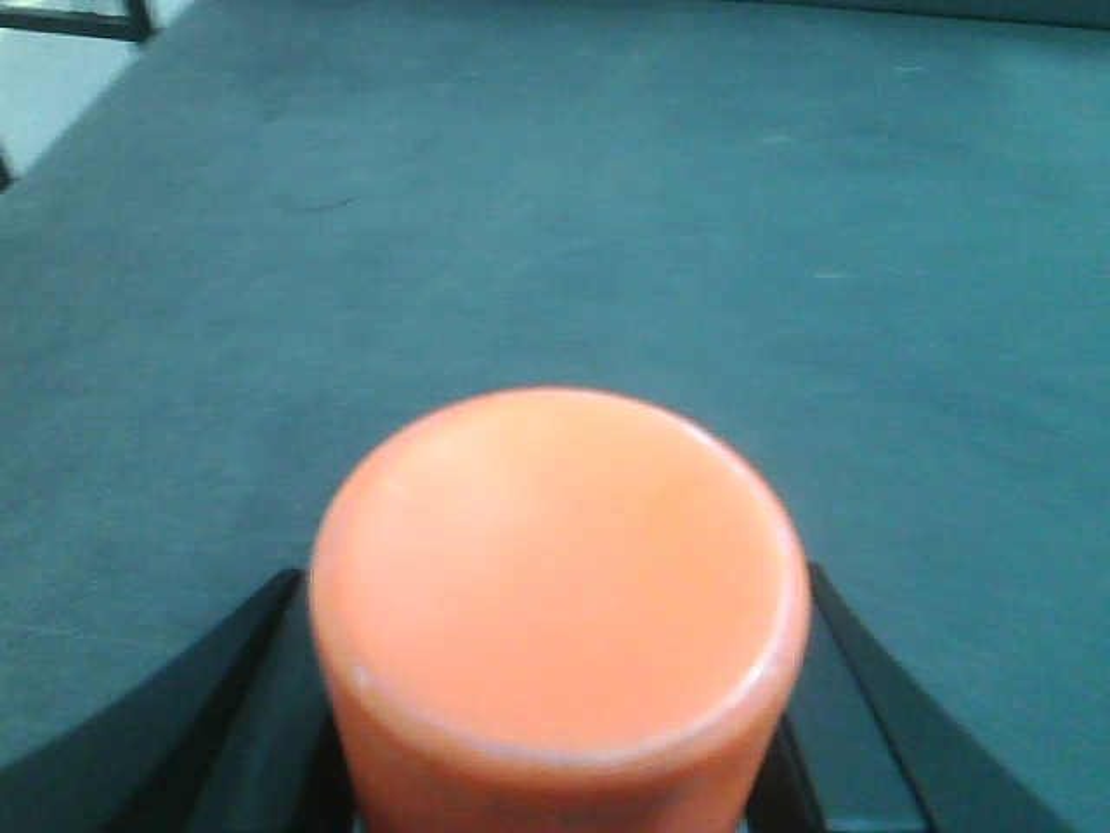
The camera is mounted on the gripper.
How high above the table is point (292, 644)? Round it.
0.17 m
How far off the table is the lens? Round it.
0.26 m
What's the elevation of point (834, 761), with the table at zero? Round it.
0.18 m
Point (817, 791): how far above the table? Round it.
0.18 m
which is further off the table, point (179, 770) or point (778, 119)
Point (179, 770)
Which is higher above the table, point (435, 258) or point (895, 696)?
Point (895, 696)
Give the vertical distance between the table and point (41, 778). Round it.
0.19 m
